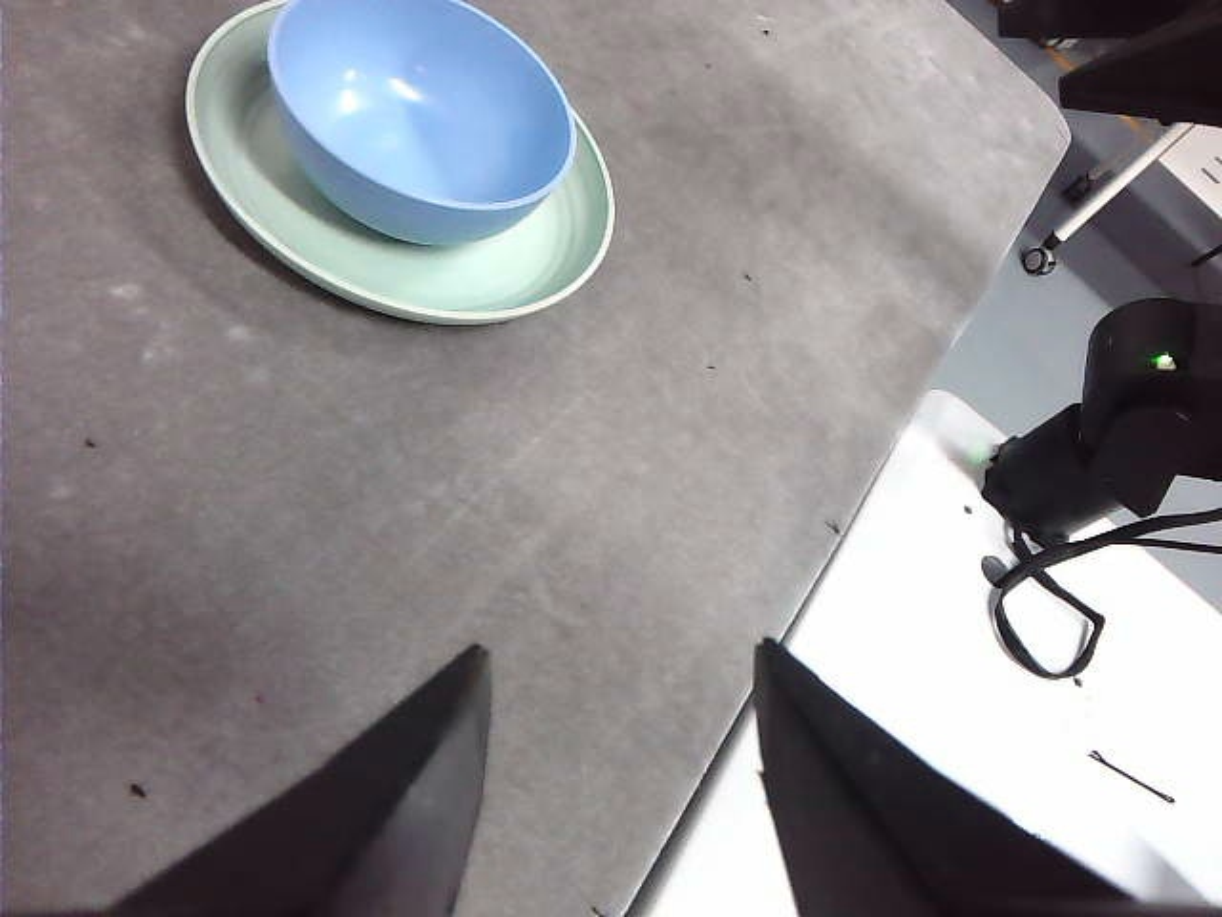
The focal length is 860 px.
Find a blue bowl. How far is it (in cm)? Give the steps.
Location: (426, 119)
Opposite edges: (285, 122), (571, 122)
Span in pixels = 571 − 285 = 286 px
True span ≈ 13.4 cm
Distance = focal length × true span ÷ span in pixels = 860 × 13.4 ÷ 286 = 40.3 cm
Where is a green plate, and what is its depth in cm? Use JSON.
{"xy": [510, 276], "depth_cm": 42.8}
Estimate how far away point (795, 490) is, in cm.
44.8
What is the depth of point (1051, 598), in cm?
49.0
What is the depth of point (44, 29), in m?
0.381
